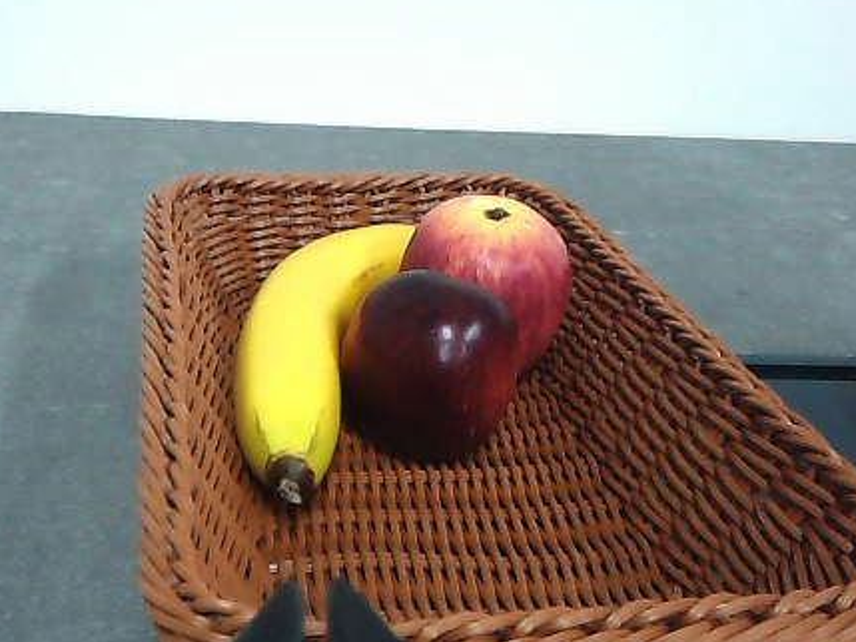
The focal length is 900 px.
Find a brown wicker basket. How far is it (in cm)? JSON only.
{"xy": [653, 537], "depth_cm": 30.2}
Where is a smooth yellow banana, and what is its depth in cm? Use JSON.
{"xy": [298, 314], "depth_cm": 33.9}
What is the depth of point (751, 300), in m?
0.500
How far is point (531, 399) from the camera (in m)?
0.377
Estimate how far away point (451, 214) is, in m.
0.363
